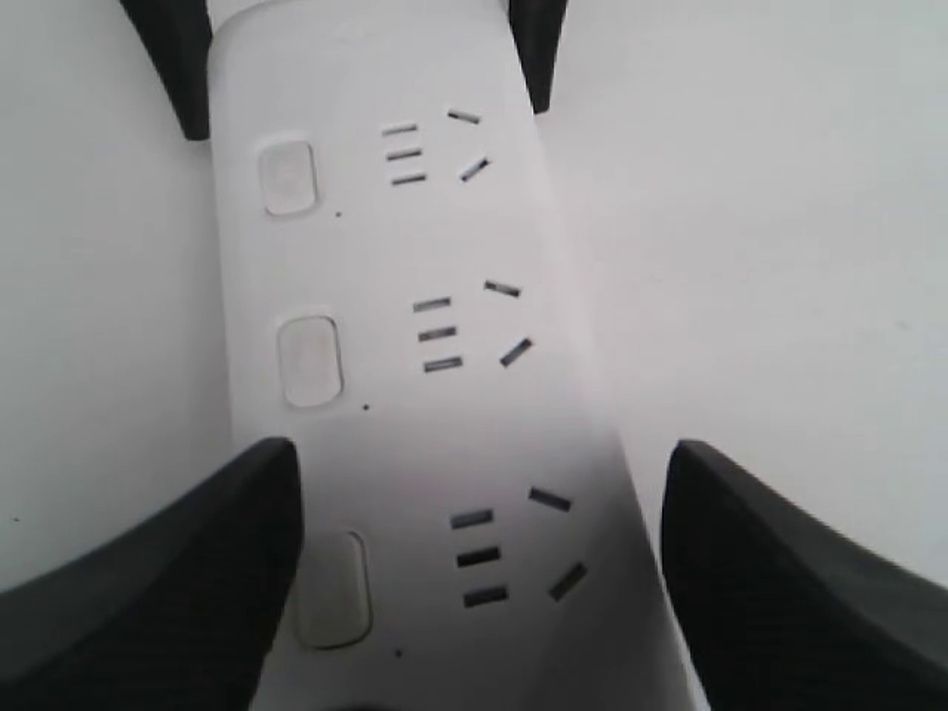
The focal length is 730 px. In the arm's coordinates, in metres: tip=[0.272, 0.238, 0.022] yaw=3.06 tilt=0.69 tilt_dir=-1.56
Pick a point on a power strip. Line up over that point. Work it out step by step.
Power strip: pixel (406, 329)
Spot straight below the gripper: (483, 531)
Offset right in the picture ≈ -0.015 m
Offset up in the picture ≈ 0.039 m
Picture right, in the arm's axes = (cos(yaw), sin(yaw)) = (cos(3.06), sin(3.06)) = (-0.997, 0.082)
Picture up, in the arm's axes = (-sin(yaw), cos(yaw)) = (-0.082, -0.997)
Move = offset right × picture right + offset up × picture up = -0.015 × (-0.997, 0.082) + 0.039 × (-0.082, -0.997) = (0.012, -0.040) m
New position = tip + move = (0.272, 0.238) + (0.012, -0.040) = (0.284, 0.198) m
Distance to move = √(0.012² + (-0.040)²) = 0.042 m
Already lined up (within 0.02 m)? 0.042 ≥ 0.02, so no
